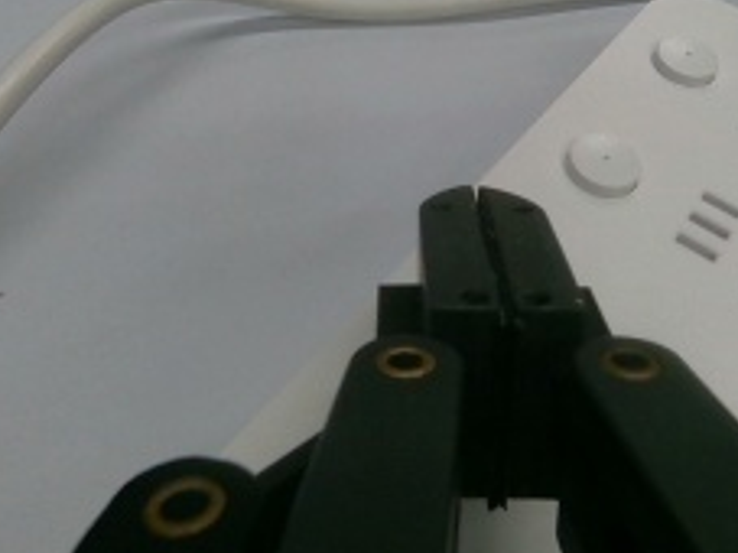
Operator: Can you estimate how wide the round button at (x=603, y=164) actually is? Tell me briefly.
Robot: 1.4 centimetres, roughly.
